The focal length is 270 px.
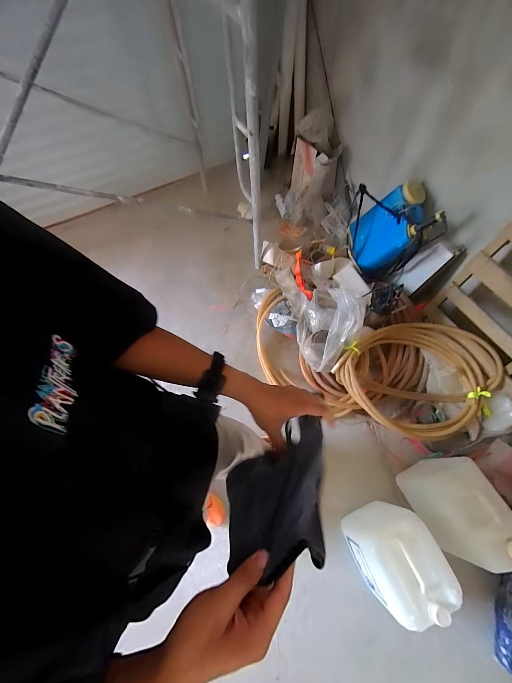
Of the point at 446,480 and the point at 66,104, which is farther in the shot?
the point at 66,104

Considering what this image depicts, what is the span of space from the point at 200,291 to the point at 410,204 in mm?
1326

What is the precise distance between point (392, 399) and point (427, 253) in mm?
875

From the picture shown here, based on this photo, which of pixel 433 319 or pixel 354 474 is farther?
pixel 433 319

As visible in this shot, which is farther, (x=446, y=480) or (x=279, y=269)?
(x=279, y=269)

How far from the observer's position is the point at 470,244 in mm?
1460

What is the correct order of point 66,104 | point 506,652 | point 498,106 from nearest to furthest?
point 506,652, point 498,106, point 66,104

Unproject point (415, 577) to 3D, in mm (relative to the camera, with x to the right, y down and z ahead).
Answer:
(510, 755, 880)

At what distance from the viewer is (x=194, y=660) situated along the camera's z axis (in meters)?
0.242

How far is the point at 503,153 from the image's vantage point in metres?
1.237

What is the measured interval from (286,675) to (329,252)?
7.054ft

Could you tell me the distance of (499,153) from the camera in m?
1.247

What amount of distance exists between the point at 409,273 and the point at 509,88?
2.732 feet

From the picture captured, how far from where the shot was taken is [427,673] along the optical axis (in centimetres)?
109.4

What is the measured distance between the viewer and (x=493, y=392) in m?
1.365

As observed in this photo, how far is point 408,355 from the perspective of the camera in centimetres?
153.0

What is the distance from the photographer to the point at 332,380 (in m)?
1.454

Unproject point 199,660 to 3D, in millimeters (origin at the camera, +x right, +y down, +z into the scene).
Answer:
(-50, 281, 242)

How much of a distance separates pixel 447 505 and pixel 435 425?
37.8 centimetres

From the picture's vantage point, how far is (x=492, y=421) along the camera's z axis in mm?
1330

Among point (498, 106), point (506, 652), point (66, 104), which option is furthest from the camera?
point (66, 104)

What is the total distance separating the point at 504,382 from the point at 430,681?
1.278m

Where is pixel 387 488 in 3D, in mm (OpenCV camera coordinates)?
(629, 702, 1311)
